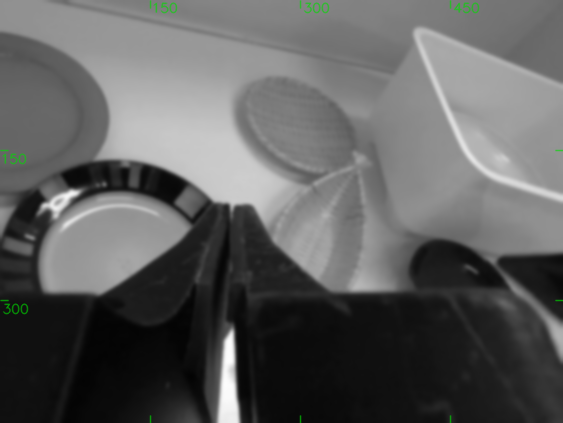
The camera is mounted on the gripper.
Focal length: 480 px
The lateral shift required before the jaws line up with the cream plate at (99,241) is 13 cm to the left.
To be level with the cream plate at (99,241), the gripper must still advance 14 cm.
